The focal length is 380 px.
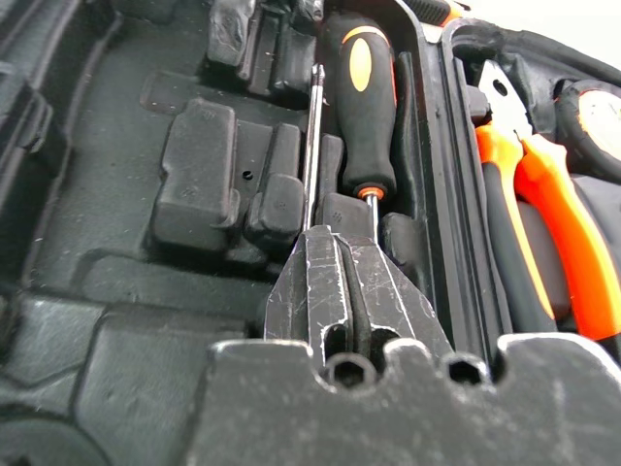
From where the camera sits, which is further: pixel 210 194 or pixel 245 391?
pixel 210 194

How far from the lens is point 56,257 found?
101mm

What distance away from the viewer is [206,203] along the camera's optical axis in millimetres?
102

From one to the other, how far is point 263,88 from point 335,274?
3.80 inches

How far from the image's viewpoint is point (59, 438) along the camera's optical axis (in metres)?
0.08

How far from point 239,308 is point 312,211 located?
0.112 ft

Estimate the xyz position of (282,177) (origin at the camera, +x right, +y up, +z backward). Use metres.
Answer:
(-0.006, 0.014, -0.108)

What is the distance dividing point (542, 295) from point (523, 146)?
0.07 meters

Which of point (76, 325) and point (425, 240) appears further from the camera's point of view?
point (425, 240)

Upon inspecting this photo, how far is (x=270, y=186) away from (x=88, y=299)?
0.179 feet

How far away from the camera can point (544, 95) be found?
0.19 meters

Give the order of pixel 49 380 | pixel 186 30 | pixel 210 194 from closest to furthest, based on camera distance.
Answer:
pixel 49 380 < pixel 210 194 < pixel 186 30

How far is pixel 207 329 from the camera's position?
3.48 inches

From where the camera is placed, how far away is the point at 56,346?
86 mm

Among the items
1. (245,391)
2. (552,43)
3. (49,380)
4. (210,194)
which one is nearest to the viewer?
(245,391)

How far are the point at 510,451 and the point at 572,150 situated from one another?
7.32 inches

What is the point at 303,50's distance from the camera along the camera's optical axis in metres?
0.15

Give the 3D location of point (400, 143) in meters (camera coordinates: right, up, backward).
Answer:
(0.033, 0.030, -0.135)

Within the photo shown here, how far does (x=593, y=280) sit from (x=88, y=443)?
16.5 cm

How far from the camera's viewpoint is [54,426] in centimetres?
7.8

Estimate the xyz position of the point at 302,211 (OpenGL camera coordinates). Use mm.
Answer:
(-1, 5, -103)

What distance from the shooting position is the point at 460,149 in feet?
0.44

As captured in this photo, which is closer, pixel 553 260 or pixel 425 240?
pixel 425 240
